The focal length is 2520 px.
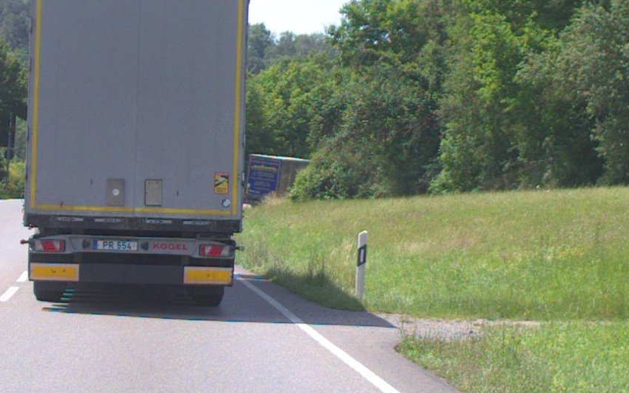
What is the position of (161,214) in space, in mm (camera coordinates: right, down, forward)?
(-1738, 202, 28535)

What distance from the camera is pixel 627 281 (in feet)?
109

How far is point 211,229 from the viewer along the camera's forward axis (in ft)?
93.8

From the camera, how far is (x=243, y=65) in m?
28.6

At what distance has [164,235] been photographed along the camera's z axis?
32.0m

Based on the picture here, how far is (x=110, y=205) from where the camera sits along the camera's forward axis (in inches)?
1124

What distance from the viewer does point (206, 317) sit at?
2907cm

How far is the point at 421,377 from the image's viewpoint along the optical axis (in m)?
20.7

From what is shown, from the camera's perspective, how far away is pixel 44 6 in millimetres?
28043

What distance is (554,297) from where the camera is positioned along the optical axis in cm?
3232
